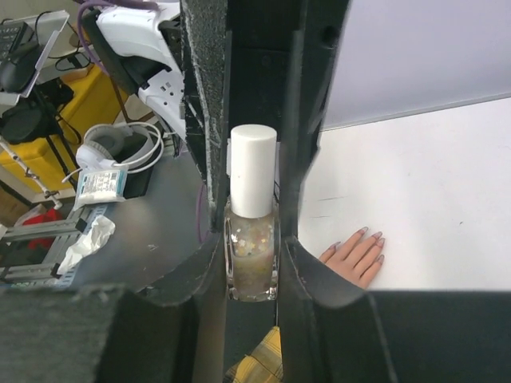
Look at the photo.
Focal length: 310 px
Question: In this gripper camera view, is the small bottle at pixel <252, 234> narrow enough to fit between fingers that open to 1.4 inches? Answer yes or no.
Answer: Yes

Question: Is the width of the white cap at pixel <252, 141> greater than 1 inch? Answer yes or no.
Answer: No

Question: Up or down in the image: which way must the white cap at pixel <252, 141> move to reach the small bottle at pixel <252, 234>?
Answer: Down

